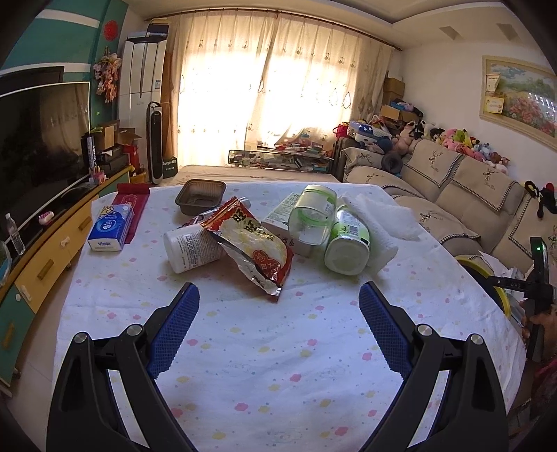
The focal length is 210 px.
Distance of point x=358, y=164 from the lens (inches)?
approx. 80.5 in
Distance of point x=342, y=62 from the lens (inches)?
approx. 83.7 in
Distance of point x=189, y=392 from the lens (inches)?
approx. 4.5 in
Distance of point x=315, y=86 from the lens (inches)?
approx. 91.6 in
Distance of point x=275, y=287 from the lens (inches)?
approx. 8.3 in
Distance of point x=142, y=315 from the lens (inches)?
approx. 6.5 in
